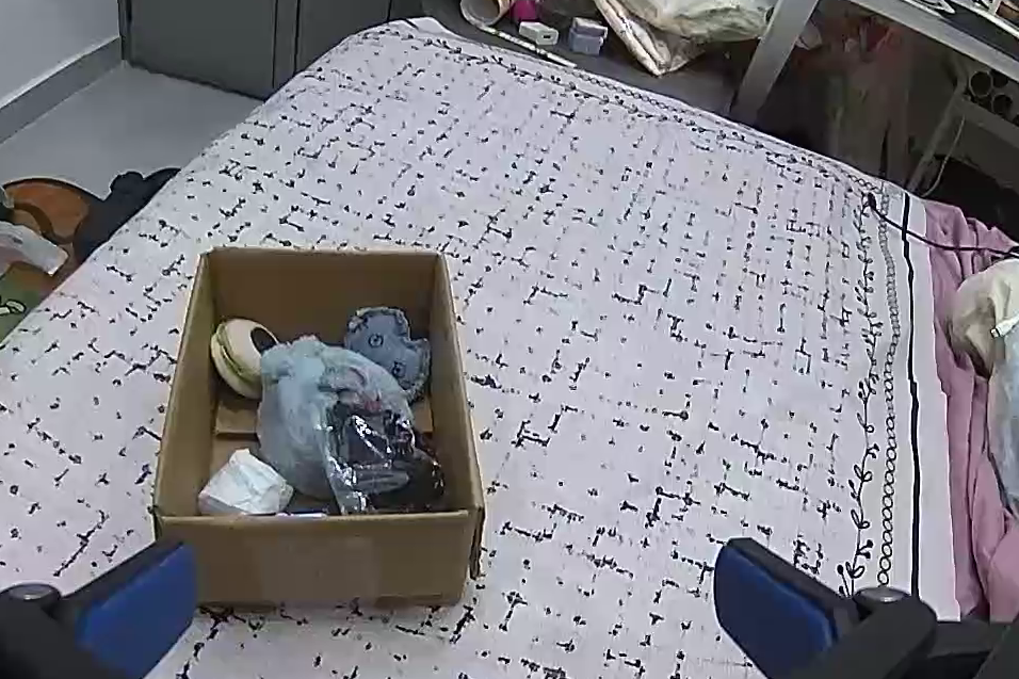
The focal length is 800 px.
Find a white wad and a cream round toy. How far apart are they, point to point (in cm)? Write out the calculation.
White wad: at (244, 490), depth ≈ 43.9 cm
Cream round toy: at (236, 350), depth ≈ 49.0 cm
Gap across the image ≈ 8.3 cm
Depth gap = 49.0 - 43.9 = 5.1 cm
Distance = √(gap across the image² + depth gap²) = √(8.3² + 5.1²) = 9.7 cm
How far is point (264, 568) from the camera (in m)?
0.38
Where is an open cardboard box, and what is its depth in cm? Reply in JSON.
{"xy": [313, 563], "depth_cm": 38.3}
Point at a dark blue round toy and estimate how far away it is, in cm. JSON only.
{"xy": [388, 339], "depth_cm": 52.7}
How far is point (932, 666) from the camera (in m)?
0.08
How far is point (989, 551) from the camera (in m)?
0.47
